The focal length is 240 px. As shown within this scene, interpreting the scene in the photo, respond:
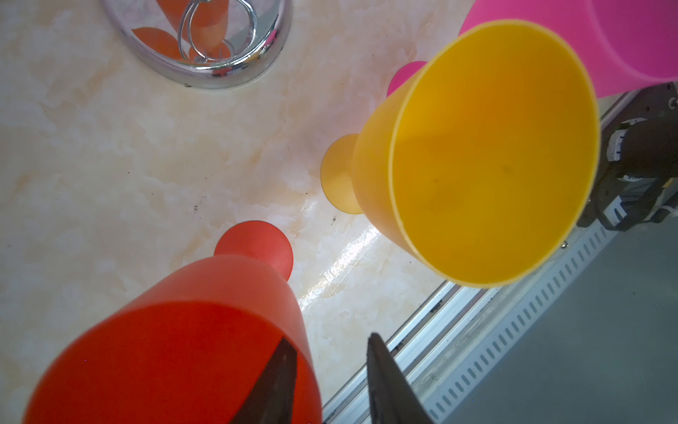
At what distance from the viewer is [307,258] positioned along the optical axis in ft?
0.79

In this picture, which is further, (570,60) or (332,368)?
(332,368)

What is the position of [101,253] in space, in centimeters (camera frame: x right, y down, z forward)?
(-19.9, 3.4, 20.6)

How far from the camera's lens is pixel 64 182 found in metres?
0.20

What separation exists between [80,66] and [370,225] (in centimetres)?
27.7

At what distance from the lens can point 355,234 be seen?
247 mm

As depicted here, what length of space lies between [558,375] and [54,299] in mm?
574

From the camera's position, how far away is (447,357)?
283mm

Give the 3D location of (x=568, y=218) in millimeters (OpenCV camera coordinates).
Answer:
(91, 2, 90)

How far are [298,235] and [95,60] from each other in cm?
21.3

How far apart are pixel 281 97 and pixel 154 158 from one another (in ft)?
0.40

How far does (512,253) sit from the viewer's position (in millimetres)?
96

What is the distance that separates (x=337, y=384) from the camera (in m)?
0.26

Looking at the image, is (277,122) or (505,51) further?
(277,122)

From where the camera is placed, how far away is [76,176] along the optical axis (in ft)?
0.65

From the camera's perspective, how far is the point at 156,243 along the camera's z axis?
213 mm

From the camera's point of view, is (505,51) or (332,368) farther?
(332,368)

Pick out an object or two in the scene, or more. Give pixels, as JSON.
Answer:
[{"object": "red wine glass", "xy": [176, 352]}]
